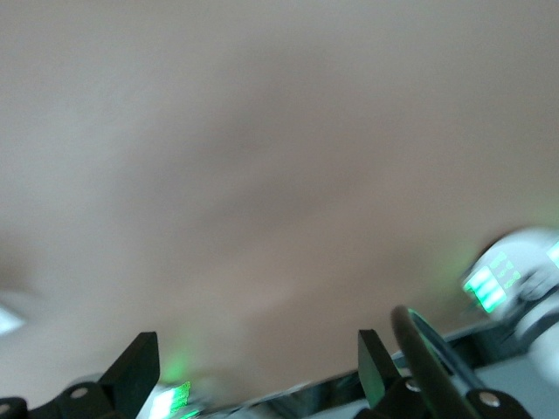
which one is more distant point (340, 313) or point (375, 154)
point (340, 313)

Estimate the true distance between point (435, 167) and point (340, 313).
0.406 meters

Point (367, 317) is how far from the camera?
0.804 meters

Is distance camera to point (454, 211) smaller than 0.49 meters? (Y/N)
N

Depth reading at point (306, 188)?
0.623 meters

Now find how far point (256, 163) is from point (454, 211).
0.382 meters

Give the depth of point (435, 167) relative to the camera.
0.586 meters

